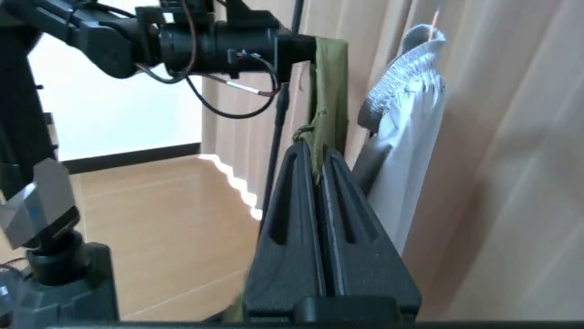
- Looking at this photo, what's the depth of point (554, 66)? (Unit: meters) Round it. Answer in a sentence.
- The z-distance from the camera to point (554, 66) is 0.48 meters.
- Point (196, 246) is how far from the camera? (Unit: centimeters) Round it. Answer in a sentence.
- The z-distance from the camera to point (196, 246) is 127 centimeters.
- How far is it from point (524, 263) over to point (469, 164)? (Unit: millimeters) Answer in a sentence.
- Between point (524, 263) and point (469, 164), the distance is 227 millimeters.
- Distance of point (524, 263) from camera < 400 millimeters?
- no
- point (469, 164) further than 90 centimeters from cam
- no
